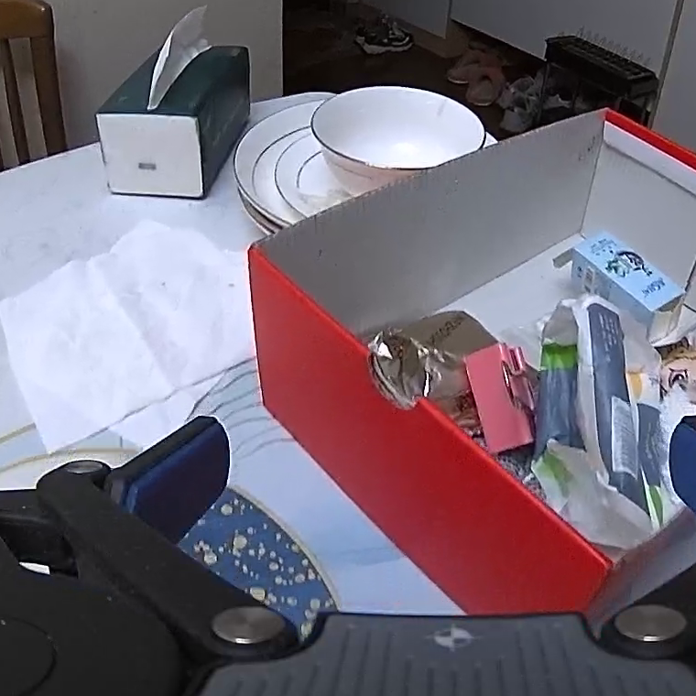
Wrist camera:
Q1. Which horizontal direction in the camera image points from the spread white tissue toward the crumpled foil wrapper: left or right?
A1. Right

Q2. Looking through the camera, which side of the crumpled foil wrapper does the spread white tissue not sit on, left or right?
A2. Right

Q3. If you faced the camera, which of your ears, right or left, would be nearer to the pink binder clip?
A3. Left

